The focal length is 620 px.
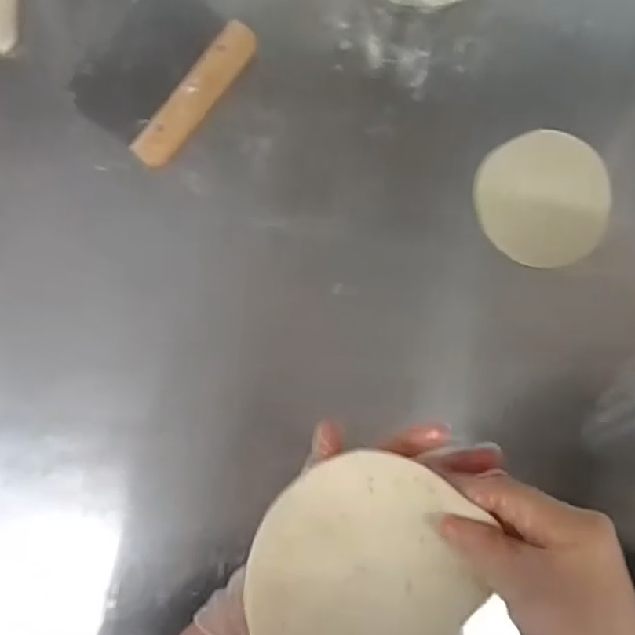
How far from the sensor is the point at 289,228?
0.618m

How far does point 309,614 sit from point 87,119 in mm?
459

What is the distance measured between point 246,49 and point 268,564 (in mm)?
452

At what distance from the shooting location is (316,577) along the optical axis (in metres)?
0.305

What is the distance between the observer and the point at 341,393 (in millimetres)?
676

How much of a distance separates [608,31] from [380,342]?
0.564m

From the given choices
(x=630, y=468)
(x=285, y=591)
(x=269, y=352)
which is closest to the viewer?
(x=285, y=591)

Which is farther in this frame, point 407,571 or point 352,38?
point 352,38

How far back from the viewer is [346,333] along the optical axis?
669 mm

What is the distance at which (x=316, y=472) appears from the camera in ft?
1.035

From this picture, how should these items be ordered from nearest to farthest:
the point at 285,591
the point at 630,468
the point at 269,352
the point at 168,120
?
the point at 285,591 → the point at 630,468 → the point at 168,120 → the point at 269,352

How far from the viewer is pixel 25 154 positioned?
1.908ft

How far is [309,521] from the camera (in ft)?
1.016

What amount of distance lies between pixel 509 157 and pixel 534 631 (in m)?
0.448

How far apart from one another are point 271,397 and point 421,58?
36.5cm

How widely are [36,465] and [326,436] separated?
0.326 meters

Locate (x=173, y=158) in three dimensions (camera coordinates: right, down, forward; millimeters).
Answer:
(-126, -138, 576)

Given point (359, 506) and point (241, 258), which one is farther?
point (241, 258)

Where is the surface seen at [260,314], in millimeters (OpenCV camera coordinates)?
(-55, 0, 625)

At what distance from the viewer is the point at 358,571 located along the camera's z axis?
1.023ft

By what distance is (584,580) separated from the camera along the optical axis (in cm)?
26.6

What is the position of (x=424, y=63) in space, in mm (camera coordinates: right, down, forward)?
(104, -240, 613)
